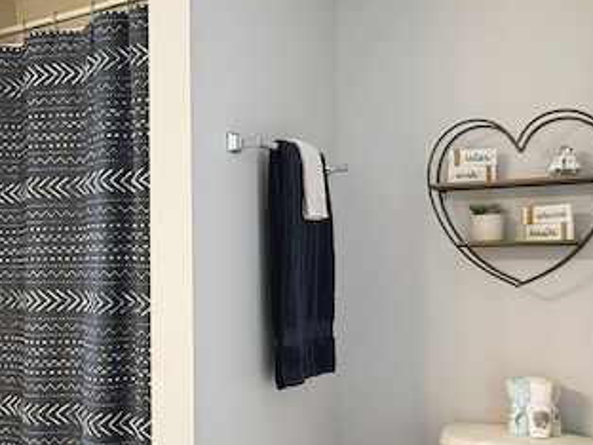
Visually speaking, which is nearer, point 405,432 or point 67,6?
point 405,432

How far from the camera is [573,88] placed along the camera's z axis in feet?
6.71

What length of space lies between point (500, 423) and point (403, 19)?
138cm

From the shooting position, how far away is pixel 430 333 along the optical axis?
220 centimetres

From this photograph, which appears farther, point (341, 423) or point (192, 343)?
point (341, 423)

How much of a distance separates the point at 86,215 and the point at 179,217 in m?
0.44

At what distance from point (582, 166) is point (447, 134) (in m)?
0.42

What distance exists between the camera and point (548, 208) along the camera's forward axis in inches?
77.2

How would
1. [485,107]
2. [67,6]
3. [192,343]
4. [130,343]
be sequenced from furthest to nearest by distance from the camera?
1. [67,6]
2. [485,107]
3. [130,343]
4. [192,343]

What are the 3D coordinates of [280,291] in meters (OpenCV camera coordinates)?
(-0.05, 0.19, 1.80)

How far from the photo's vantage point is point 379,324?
2.27 m

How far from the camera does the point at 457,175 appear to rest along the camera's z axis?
208cm

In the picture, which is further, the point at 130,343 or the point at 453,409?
the point at 453,409

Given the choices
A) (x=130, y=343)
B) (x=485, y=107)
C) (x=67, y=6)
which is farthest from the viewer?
(x=67, y=6)

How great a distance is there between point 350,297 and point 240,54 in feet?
3.19

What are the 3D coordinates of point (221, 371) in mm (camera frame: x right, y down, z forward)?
(-190, 376, 1610)

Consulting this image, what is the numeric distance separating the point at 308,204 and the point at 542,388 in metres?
0.88

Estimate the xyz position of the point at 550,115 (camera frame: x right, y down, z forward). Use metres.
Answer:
(0.78, -0.33, 2.06)

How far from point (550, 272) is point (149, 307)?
3.99 ft

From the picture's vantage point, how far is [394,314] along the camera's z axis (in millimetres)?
2253

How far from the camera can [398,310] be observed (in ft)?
7.38

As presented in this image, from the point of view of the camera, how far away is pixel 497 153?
2.09 meters

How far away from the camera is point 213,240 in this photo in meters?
1.60
